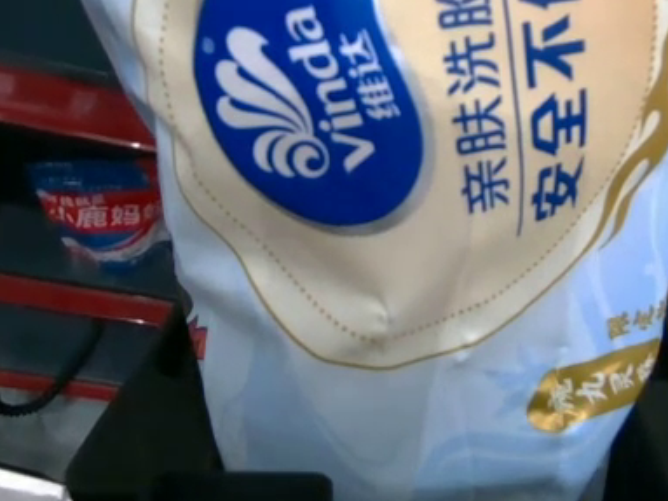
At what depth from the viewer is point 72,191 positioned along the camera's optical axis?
67.1 cm

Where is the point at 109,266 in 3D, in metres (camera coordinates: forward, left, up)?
(0.774, 0.298, -0.020)

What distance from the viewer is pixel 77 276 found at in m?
0.761

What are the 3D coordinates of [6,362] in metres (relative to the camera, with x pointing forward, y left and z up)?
(1.005, 0.558, -0.189)

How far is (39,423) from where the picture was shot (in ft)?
3.381

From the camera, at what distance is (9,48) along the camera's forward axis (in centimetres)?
38.1

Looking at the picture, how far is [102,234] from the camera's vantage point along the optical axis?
28.59 inches

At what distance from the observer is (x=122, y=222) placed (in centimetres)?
73.2

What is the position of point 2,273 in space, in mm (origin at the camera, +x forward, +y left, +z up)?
(743, 419, -28)

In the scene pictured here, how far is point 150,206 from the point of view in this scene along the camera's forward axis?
0.739 meters

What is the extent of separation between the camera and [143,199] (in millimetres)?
730

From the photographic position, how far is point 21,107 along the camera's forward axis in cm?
40.1
